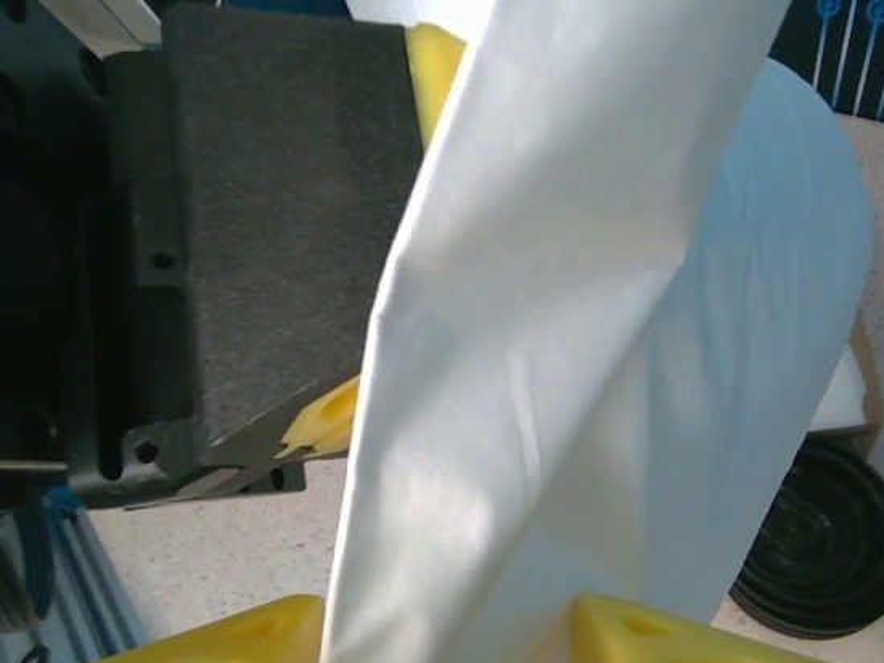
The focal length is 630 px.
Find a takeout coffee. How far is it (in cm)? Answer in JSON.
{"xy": [823, 539], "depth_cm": 32.1}
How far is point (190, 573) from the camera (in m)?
0.506
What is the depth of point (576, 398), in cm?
7.9
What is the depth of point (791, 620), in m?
0.309
